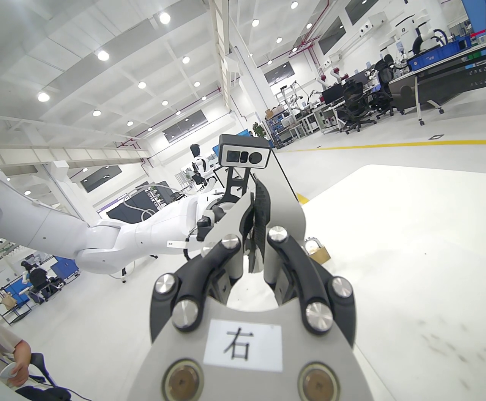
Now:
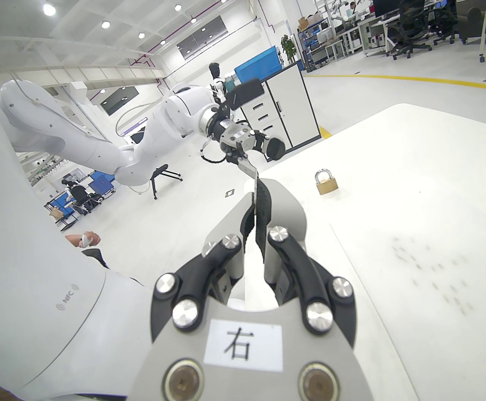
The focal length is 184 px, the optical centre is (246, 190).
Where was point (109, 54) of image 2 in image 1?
[98, 137]
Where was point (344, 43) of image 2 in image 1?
[304, 126]
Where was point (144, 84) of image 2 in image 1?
[128, 164]
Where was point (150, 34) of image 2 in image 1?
[139, 122]
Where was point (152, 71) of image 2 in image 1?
[138, 152]
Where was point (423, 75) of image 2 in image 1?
[375, 143]
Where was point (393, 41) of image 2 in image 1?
[343, 120]
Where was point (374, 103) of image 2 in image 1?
[340, 169]
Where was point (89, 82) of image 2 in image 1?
[72, 162]
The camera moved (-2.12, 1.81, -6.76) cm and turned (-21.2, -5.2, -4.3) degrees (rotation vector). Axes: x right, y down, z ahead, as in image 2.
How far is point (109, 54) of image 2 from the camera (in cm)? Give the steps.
In image 1: (98, 137)
Lens distortion: too large to triangulate
Depth ~ 475.8 cm
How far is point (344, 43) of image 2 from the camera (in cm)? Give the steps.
In image 1: (304, 126)
Lens distortion: too large to triangulate
Depth ~ 443.3 cm
